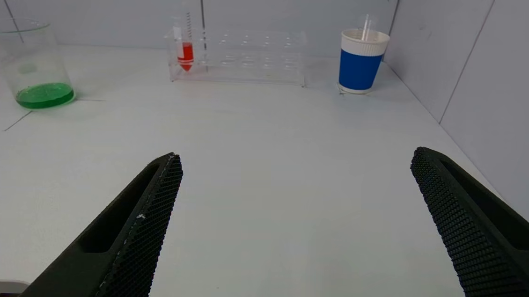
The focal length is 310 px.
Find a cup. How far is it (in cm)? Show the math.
Pixel: (361, 55)
Opposite edges: (360, 93), (365, 39)
Apparent size = sqrt((365 - 360)^2 + (93 - 39)^2) = 54 px
Physical size ≈ 8.8 cm
Depth = focal length * physical size / apparent size = 310 * 8.8 / 54 = 50.5 cm
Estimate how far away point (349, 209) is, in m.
0.301
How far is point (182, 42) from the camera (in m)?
0.501
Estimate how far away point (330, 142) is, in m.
0.397
